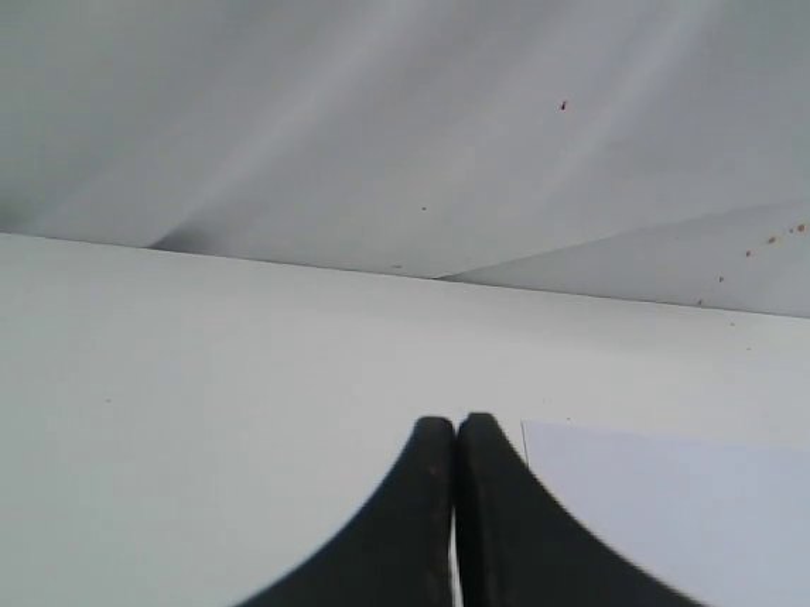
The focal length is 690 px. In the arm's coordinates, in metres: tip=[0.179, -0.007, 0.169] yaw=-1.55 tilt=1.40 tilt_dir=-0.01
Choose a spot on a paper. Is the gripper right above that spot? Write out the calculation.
Paper: pixel (783, 539)
Where the gripper would land: below the picture
Gap right in the picture: about 0.236 m
Gap up in the picture: about 0.210 m
Picture right, in the arm's axes = (cos(yaw), sin(yaw)) = (cos(-1.55), sin(-1.55)) = (0.021, -1.000)
Picture up, in the arm's axes = (-sin(yaw), cos(yaw)) = (1.000, 0.021)
Move = gap right * picture right + gap up * picture up = 0.236 * (0.021, -1.000) + 0.210 * (1.000, 0.021) = (0.215, -0.232) m
New position = tip + move = (0.179, -0.007) + (0.215, -0.232) = (0.394, -0.239) m
Length of the move = sqrt(0.215^2 + (-0.232)^2) = 0.316 m
Lined up (within 0.02 m)? 0.316 >= 0.02, so no
